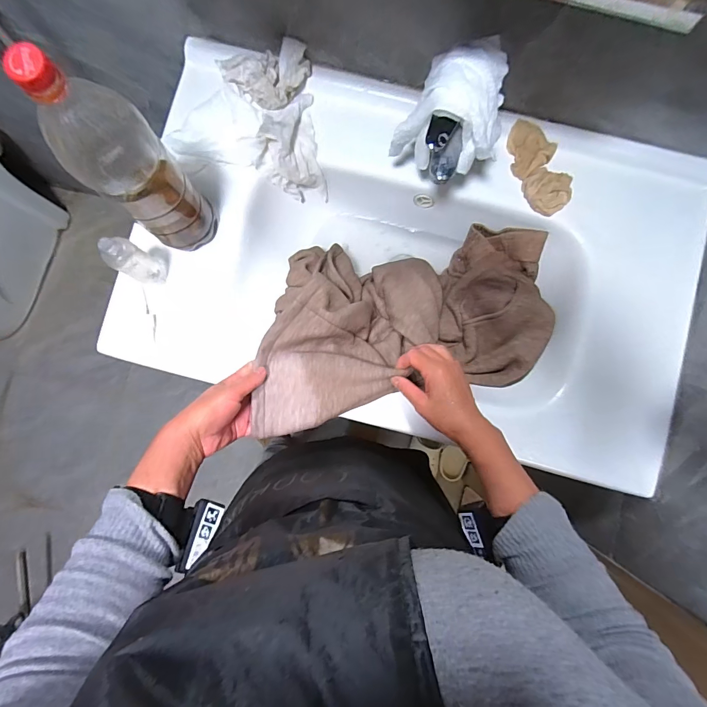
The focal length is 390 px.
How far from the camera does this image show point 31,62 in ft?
0.911

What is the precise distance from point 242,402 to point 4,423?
136.1 cm

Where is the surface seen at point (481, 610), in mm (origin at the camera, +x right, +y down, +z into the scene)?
(62, 125, 189)

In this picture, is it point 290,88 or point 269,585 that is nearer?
point 269,585

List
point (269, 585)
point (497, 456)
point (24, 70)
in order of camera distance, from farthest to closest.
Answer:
1. point (497, 456)
2. point (24, 70)
3. point (269, 585)

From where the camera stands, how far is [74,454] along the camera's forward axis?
129.6 centimetres

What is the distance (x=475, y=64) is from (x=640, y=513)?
0.607 meters

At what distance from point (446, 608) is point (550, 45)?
1.876ft

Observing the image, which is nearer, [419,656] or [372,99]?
[419,656]

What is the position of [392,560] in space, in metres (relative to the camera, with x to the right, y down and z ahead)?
(0.021, 0.112, 0.211)

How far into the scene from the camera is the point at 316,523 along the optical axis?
328 millimetres

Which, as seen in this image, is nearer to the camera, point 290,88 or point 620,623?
point 620,623

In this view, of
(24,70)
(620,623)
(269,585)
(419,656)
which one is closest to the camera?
(419,656)

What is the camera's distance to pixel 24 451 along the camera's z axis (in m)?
1.300

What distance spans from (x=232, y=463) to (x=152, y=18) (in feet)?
3.870

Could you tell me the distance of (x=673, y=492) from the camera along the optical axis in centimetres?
49.9

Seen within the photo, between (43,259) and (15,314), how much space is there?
208 mm

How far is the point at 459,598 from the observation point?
7.61 inches

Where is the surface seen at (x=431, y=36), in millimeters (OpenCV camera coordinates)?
(94, -382, 469)

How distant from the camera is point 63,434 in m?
1.301

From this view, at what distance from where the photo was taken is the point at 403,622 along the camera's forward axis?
178mm

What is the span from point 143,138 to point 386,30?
33.4 cm

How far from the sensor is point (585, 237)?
1.833 feet
